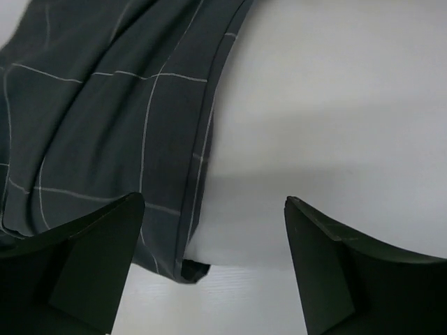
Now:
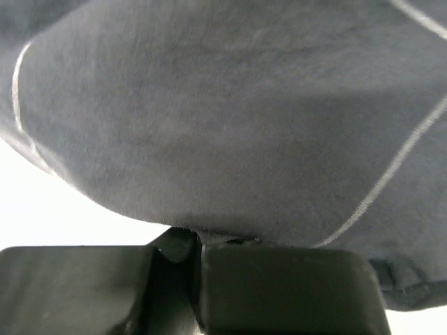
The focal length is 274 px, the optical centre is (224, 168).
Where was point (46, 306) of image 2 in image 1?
on the gripper
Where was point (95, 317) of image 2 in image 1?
on the gripper
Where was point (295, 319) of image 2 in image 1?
on the gripper
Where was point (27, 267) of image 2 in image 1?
on the gripper
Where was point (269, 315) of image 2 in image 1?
on the gripper
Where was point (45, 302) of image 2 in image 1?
on the gripper
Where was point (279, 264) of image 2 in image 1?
on the gripper
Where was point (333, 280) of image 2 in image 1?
on the gripper
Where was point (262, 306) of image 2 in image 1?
on the gripper
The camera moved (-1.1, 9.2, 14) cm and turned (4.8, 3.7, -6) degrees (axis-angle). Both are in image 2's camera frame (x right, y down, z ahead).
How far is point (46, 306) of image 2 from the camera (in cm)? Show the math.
In image 1: it moves with the camera, so can't triangulate
Estimated depth ≈ 2.9 cm
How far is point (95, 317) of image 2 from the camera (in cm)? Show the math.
In image 1: it moves with the camera, so can't triangulate
Estimated depth ≈ 2.8 cm
